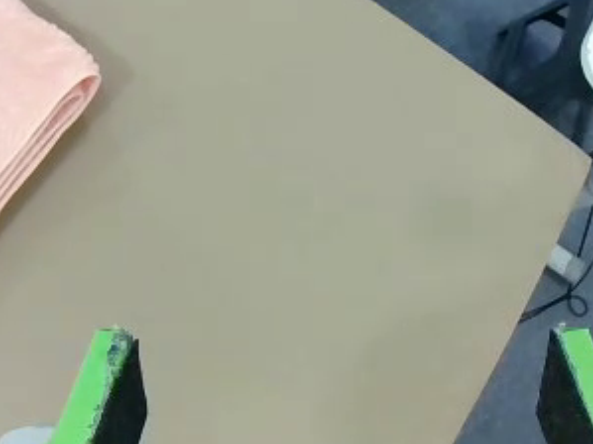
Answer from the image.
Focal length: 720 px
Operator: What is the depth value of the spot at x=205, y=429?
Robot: The depth is 65.6 centimetres.
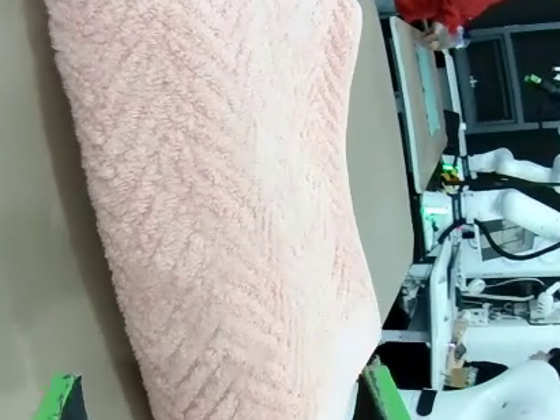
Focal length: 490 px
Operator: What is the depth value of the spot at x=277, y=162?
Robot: The depth is 22.7 centimetres.
